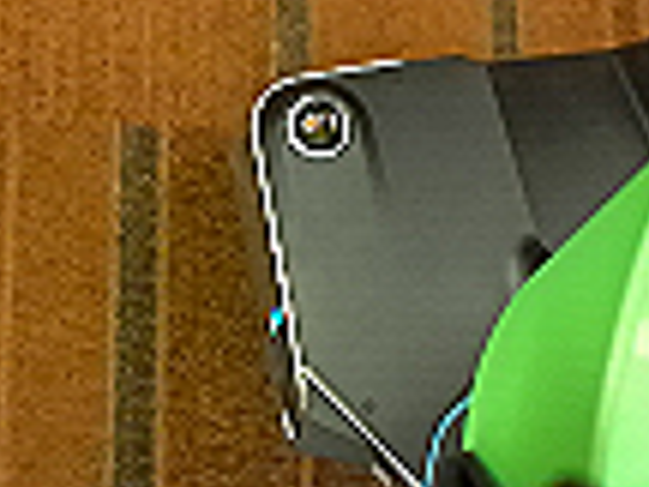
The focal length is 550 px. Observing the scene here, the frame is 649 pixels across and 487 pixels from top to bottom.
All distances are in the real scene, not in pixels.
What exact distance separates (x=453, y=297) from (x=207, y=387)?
1.298ft

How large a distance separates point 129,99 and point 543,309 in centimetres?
70.8

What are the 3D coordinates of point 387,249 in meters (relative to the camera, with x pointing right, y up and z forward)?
(0.052, -0.005, 0.444)

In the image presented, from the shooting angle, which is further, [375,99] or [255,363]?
[255,363]

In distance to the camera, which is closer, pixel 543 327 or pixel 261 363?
pixel 543 327

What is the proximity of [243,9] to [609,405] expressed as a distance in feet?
2.565

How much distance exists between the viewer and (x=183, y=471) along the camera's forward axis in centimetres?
69.9

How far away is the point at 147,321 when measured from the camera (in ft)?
2.336

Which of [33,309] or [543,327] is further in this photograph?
[33,309]

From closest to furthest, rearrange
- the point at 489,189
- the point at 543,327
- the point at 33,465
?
the point at 543,327 < the point at 489,189 < the point at 33,465

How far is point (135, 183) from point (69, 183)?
7.7cm

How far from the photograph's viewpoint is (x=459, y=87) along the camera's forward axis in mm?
484

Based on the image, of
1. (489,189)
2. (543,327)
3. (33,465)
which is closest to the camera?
(543,327)

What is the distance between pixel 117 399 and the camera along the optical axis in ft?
2.299

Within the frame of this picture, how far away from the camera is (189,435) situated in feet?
2.307

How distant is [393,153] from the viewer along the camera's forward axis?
1.517 feet

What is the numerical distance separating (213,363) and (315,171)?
14.17 inches

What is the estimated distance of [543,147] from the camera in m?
0.515

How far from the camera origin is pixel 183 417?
0.705 metres

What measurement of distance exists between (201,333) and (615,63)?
58.4cm

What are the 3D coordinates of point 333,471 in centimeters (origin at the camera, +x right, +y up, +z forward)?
(1.3, -29.9, 71.8)

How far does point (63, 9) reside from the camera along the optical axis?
0.749 meters

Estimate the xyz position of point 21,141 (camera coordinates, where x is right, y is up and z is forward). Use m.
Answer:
(-0.372, 0.127, 0.724)
